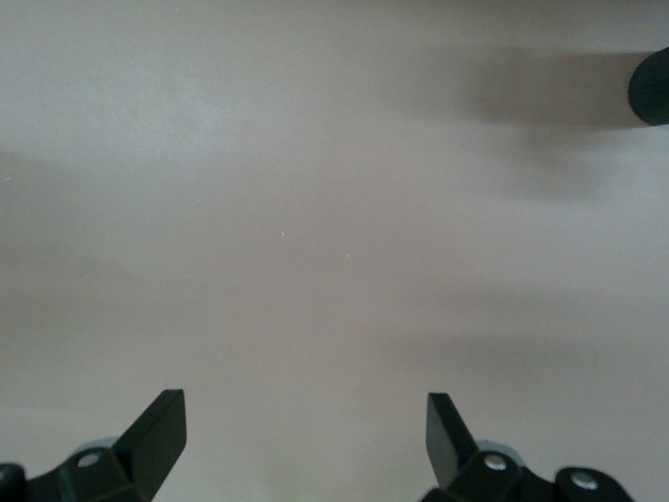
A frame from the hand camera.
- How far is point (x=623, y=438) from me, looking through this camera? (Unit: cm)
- 63.3 cm
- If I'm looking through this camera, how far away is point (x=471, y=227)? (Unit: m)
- 0.587 m
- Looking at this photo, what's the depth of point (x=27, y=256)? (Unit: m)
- 0.612 m
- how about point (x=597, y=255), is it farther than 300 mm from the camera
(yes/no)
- yes
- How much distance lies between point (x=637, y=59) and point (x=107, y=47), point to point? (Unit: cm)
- 71.4 cm
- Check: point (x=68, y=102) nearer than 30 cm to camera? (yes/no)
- no
